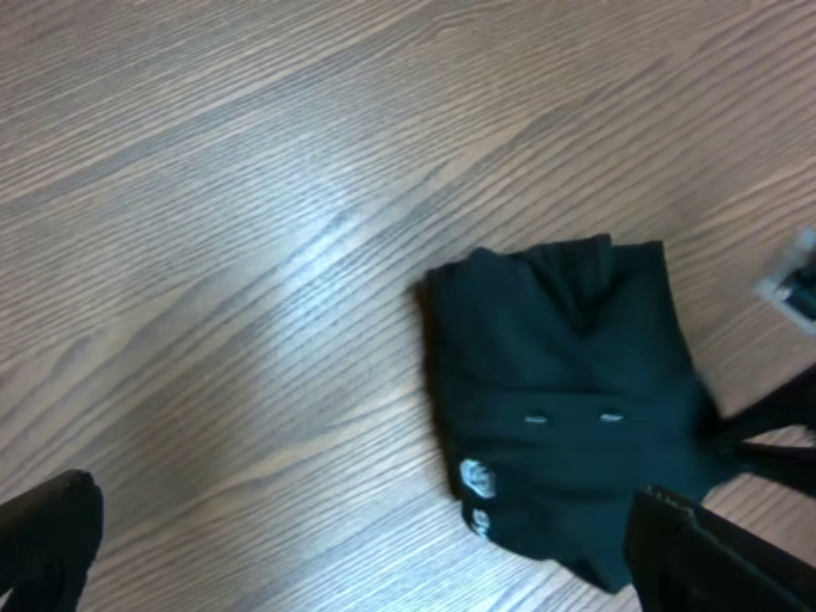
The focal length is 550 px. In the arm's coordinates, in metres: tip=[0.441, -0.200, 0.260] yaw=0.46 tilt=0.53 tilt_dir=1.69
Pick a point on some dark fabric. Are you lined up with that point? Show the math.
Dark fabric: pixel (575, 405)
Spot straight below the gripper: (285, 374)
Offset right in the picture ≈ 0.171 m
Offset up in the picture ≈ -0.015 m
Picture right, in the arm's axes = (cos(yaw), sin(yaw)) = (cos(0.46), sin(0.46)) = (0.896, 0.444)
Picture up, in the arm's axes = (-sin(yaw), cos(yaw)) = (-0.444, 0.896)
Move = offset right × picture right + offset up × picture up = 0.171 × (0.896, 0.444) + (-0.015) × (-0.444, 0.896) = (0.160, 0.062) m
Goal = tip + move = (0.441, -0.200) + (0.160, 0.062) = (0.601, -0.138) m
Distance to move = √(0.160² + 0.062²) = 0.172 m
Lined up (within 0.02 m)? 0.172 ≥ 0.02, so no
